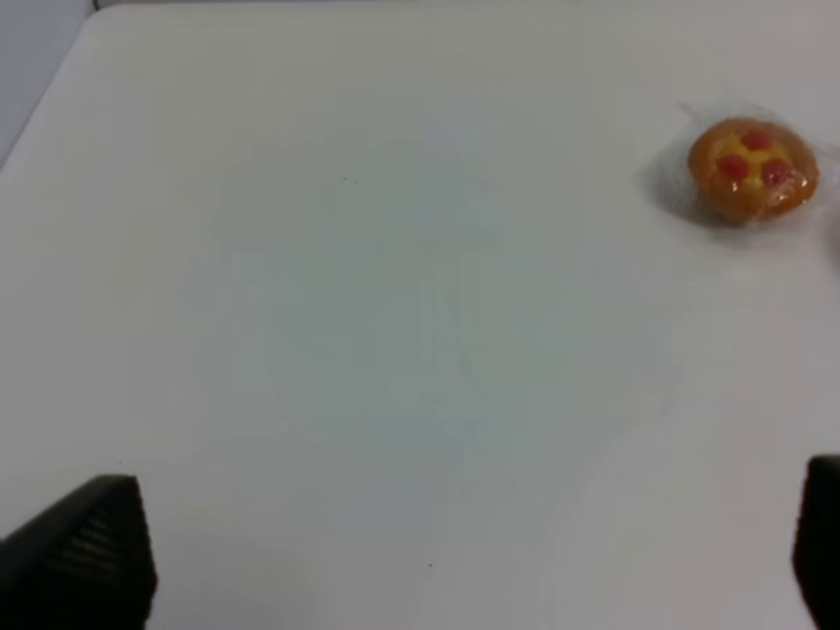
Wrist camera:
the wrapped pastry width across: 6.8 cm
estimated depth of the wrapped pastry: 43.5 cm
